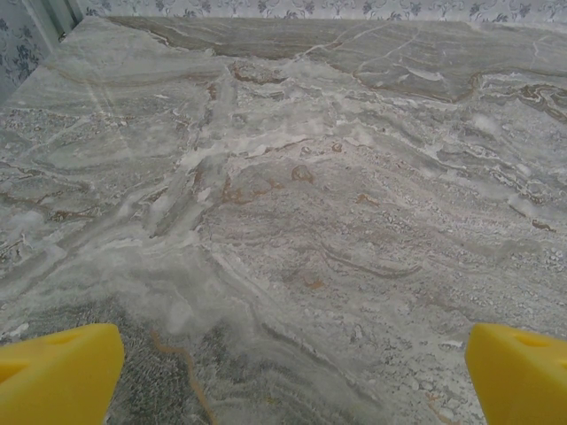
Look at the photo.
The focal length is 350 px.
### Which one is more distant from the lens: the spot at (124, 76) or the spot at (298, 220)?
(A) the spot at (298, 220)
(B) the spot at (124, 76)
B

### Which one is more distant from the lens: the spot at (423, 119) or the spot at (472, 294)?
(A) the spot at (472, 294)
(B) the spot at (423, 119)
B

### Which one is more distant from the lens: the spot at (335, 185) or the spot at (407, 280)?
(A) the spot at (407, 280)
(B) the spot at (335, 185)
B

